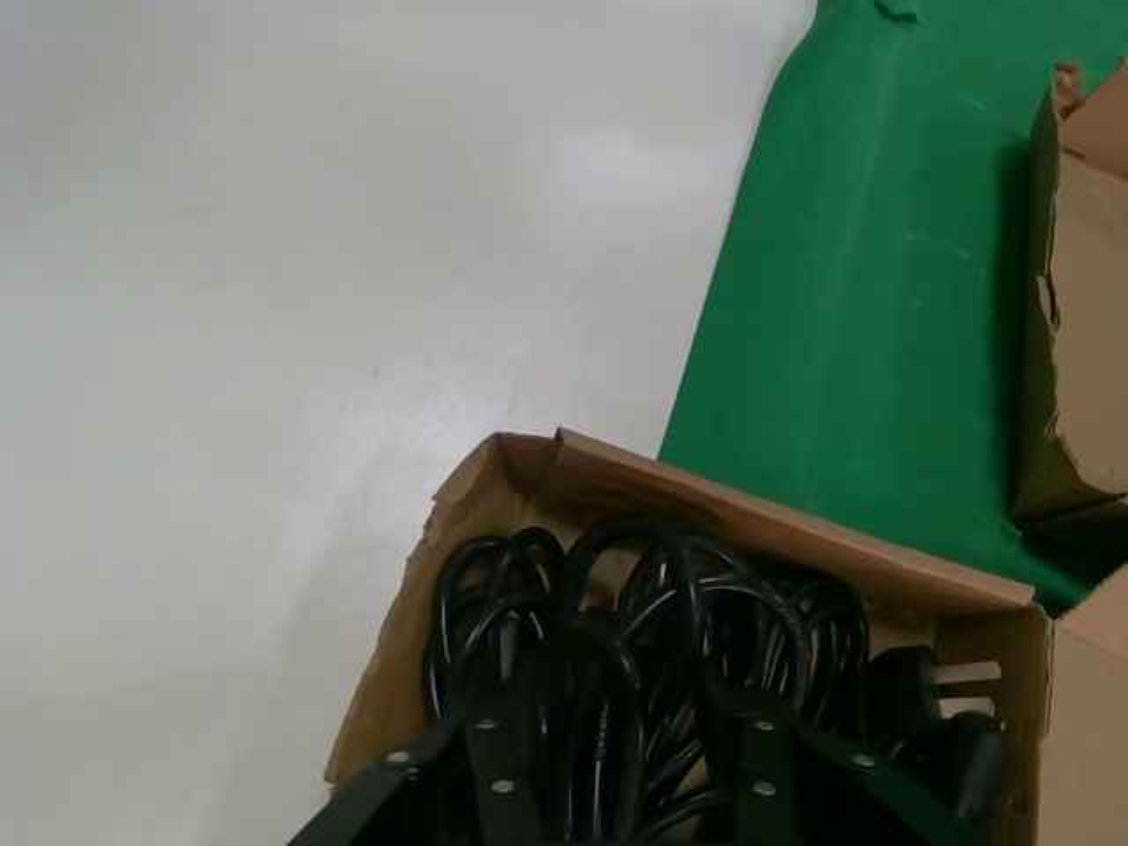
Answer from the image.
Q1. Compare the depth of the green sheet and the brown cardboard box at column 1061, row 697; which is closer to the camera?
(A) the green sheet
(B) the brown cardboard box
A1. (B) the brown cardboard box

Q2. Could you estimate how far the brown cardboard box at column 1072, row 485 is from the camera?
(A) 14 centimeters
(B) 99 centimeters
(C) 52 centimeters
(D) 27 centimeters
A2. (D) 27 centimeters

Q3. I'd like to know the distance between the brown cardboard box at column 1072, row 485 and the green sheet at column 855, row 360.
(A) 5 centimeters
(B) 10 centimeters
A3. (B) 10 centimeters

